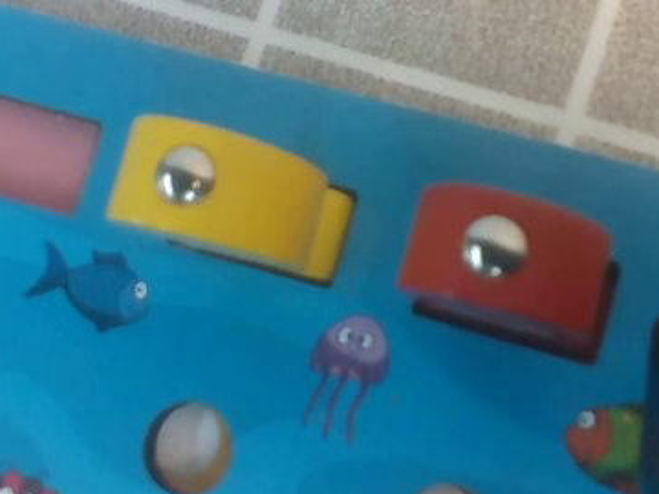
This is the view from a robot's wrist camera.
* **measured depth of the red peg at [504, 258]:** 0.118 metres.
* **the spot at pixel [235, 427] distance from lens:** 0.151 metres.
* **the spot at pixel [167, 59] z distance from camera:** 0.160 metres.
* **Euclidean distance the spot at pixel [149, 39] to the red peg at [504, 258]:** 0.075 metres.
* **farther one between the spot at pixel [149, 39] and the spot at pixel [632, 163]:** The spot at pixel [149, 39].
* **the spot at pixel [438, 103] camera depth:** 0.157 metres.
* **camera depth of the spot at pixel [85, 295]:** 0.158 metres.
